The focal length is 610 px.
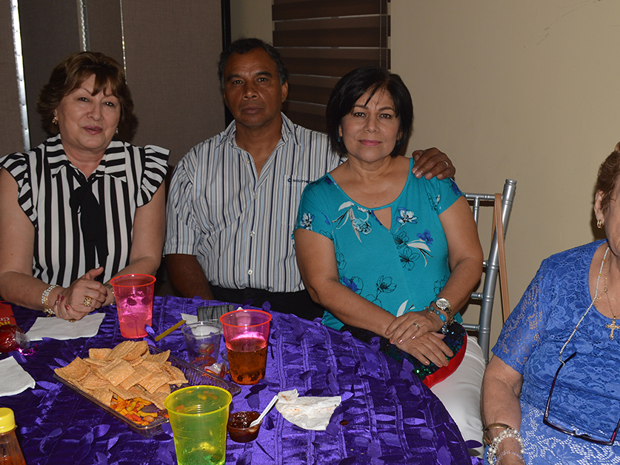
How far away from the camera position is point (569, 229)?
238 cm

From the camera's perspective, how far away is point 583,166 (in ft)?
7.43

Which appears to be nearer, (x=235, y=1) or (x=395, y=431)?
(x=395, y=431)

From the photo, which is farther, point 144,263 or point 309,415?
point 144,263

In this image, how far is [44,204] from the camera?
2313mm

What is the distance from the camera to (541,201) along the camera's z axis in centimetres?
249

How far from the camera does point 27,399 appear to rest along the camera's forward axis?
1304 mm

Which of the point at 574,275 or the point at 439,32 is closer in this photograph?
the point at 574,275

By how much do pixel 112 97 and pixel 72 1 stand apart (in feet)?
6.49

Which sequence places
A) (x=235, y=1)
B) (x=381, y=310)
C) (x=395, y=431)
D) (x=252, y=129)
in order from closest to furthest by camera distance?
1. (x=395, y=431)
2. (x=381, y=310)
3. (x=252, y=129)
4. (x=235, y=1)

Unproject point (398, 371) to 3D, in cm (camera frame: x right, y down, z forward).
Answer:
(21, 32, 140)

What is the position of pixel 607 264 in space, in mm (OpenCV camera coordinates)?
(835, 90, 1646)

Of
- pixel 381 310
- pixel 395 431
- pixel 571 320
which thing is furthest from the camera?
pixel 381 310

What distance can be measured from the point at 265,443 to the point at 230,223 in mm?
1707

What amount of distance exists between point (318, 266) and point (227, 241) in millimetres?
678

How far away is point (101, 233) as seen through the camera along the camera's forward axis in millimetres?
2388

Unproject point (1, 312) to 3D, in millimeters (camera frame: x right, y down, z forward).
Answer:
(-855, 222, 1758)

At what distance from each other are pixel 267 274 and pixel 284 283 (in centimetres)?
8

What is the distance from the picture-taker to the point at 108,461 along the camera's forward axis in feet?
3.59

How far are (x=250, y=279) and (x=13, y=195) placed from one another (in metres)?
0.99

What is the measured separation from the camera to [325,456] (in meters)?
1.09

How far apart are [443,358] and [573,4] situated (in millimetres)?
1406

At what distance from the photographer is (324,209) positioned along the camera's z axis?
7.42 feet
